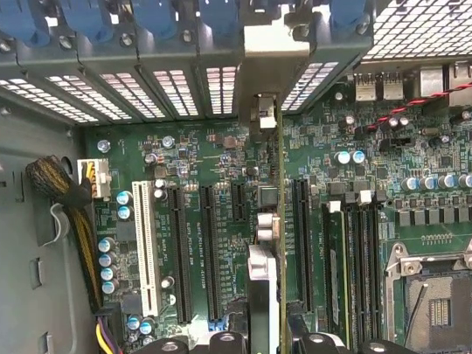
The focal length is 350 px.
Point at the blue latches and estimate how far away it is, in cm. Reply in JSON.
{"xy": [79, 14], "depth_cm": 10.2}
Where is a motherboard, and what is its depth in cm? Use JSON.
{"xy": [228, 161], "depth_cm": 22.7}
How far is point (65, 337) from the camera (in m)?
0.191
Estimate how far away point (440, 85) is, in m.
0.203
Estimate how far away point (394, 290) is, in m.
0.236
